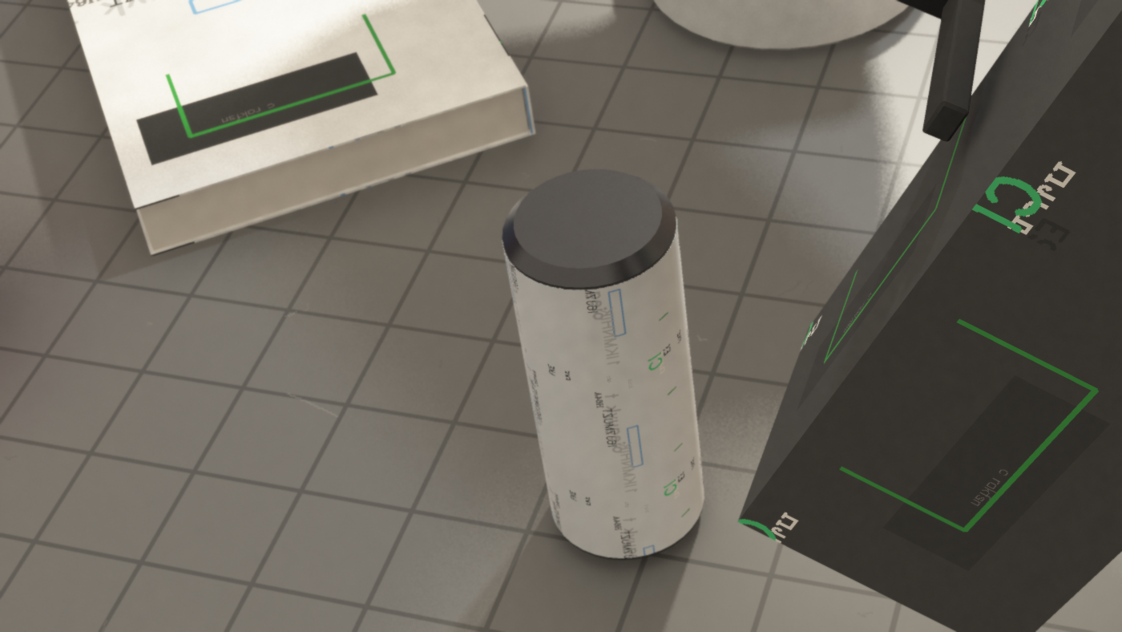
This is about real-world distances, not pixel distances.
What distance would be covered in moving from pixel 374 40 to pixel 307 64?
0.102 ft

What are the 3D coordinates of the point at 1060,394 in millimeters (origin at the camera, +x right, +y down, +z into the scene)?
(100, 16, 403)

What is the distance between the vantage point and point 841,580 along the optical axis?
0.662 meters

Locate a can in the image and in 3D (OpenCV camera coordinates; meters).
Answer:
(607, 359), at (0.014, 0.013, 0.607)

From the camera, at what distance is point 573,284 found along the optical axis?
0.587 m

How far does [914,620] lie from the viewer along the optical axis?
647 millimetres

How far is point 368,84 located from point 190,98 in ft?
0.252

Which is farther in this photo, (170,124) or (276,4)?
(276,4)

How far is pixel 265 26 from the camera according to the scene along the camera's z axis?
88.4 cm

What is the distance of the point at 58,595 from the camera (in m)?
0.696

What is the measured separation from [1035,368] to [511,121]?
46.8 centimetres

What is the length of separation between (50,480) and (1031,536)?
41.8cm

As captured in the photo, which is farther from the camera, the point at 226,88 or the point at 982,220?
the point at 226,88

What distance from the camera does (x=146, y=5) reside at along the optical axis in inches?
35.72

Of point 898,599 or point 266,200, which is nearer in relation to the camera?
point 898,599

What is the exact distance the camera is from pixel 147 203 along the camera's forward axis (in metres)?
0.805

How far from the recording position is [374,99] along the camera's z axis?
2.745ft

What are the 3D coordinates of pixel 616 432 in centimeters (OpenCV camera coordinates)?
(1.8, 3.7, 63.0)
